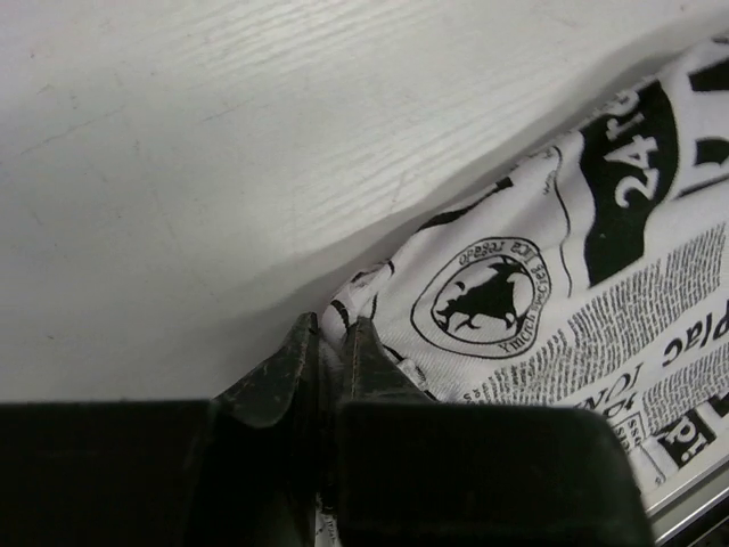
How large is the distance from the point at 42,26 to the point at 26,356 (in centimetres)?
9.0

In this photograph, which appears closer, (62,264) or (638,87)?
(62,264)

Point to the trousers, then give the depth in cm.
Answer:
(547, 286), 16.7 cm

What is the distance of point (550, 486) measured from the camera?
0.100 feet

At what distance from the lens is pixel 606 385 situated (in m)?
0.198

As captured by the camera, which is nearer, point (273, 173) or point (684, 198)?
point (273, 173)

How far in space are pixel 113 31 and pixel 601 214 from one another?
0.546 feet

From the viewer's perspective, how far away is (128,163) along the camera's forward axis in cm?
12.3

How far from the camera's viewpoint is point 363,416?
38 millimetres

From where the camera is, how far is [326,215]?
0.148 m

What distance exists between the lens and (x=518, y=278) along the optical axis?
16.2cm

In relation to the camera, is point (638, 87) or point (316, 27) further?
point (638, 87)

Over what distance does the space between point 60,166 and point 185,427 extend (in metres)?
0.113

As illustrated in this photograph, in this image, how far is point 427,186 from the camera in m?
0.157

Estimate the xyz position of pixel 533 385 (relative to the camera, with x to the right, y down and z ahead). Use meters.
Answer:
(0.072, 0.044, 0.180)

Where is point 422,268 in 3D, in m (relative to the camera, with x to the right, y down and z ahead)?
(0.023, -0.003, 0.155)

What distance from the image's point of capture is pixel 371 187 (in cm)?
14.9

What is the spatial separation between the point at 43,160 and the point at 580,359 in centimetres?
19.9
